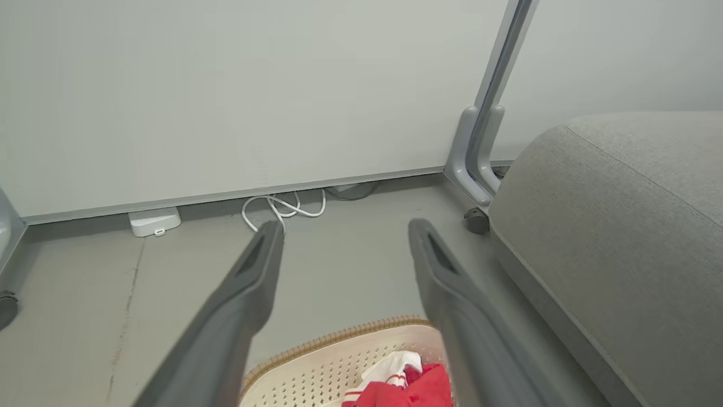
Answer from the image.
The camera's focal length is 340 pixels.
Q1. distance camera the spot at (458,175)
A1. 0.847 m

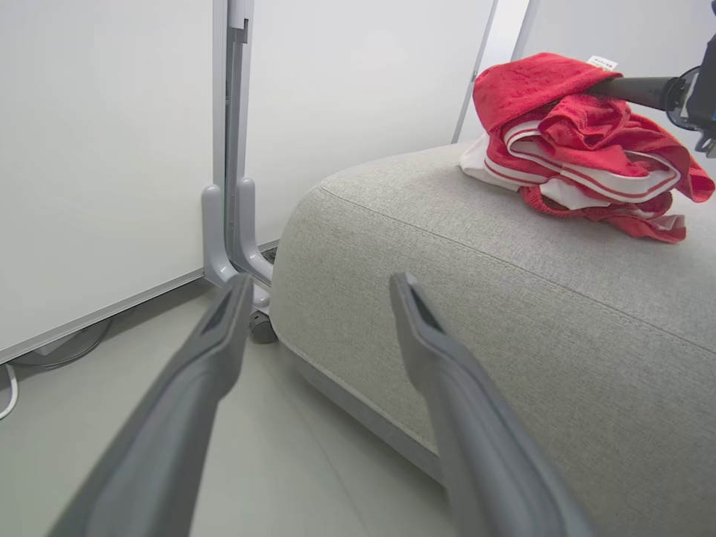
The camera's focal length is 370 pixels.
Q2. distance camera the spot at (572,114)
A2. 0.309 m

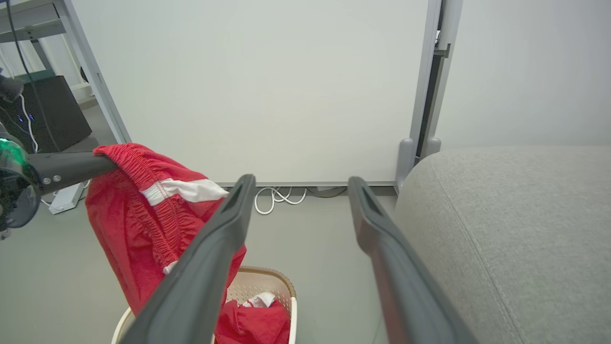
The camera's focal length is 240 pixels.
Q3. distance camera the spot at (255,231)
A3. 0.751 m

